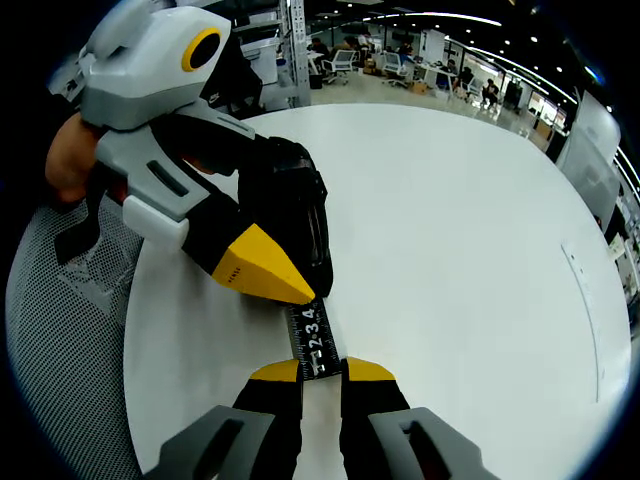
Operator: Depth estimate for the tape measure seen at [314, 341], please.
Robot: 112mm
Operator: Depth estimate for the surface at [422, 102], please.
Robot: 2510mm
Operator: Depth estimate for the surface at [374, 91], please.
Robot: 2685mm
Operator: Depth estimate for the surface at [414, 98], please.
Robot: 2592mm
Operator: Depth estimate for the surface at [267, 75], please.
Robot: 767mm
